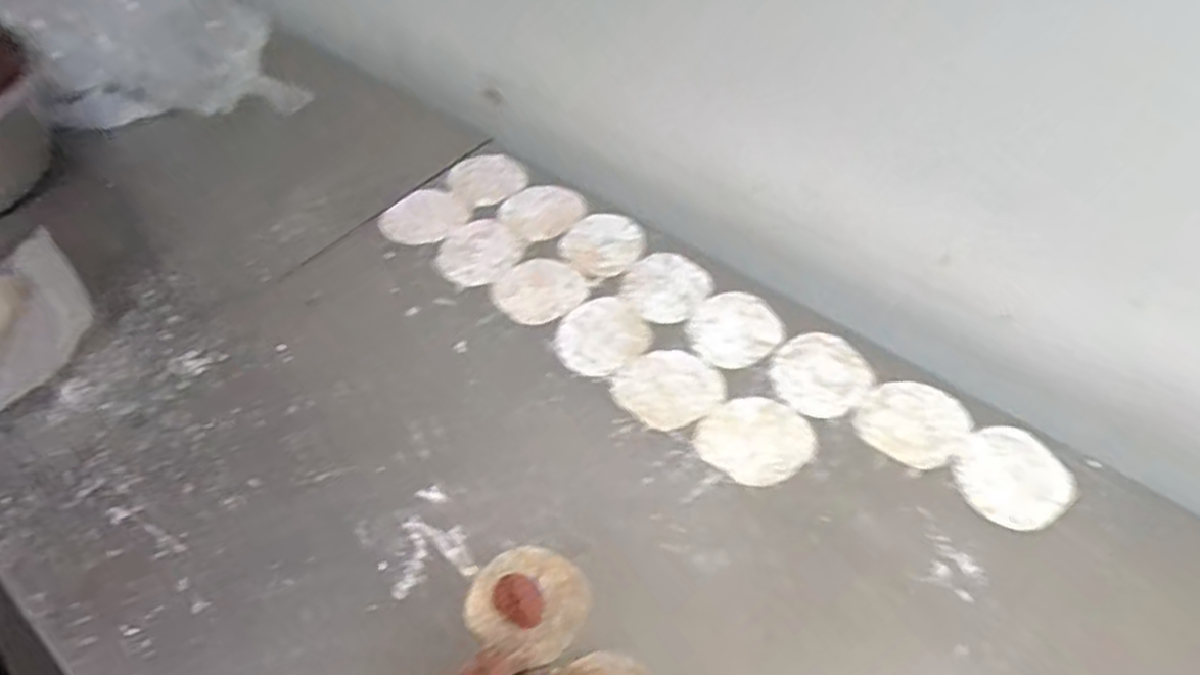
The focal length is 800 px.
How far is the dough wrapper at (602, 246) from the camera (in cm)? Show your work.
Endpoints: (557, 246), (646, 246)
Physical size ≈ 8.9 cm
Size in pixels = 646 - 557 = 89 px
Depth = focal length * physical size / size in pixels = 800 * 8.9 / 89 = 80.0 cm
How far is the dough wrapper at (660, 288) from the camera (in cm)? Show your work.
Endpoints: (696, 263), (643, 318)
Physical size ≈ 7.3 cm
Size in pixels = sqrt((696 - 643)^2 + (318 - 263)^2) = 76 px
Depth = focal length * physical size / size in pixels = 800 * 7.3 / 76 = 76.8 cm
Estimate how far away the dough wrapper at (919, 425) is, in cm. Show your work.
Endpoints: (864, 396), (957, 452)
Physical size ≈ 8.8 cm
Size in pixels = sqrt((957 - 864)^2 + (452 - 396)^2) = 109 px
Depth = focal length * physical size / size in pixels = 800 * 8.8 / 109 = 64.6 cm
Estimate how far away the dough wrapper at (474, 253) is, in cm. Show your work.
Endpoints: (445, 278), (508, 228)
Physical size ≈ 8.1 cm
Size in pixels = sqrt((508 - 445)^2 + (278 - 228)^2) = 80 px
Depth = focal length * physical size / size in pixels = 800 * 8.1 / 80 = 81.0 cm
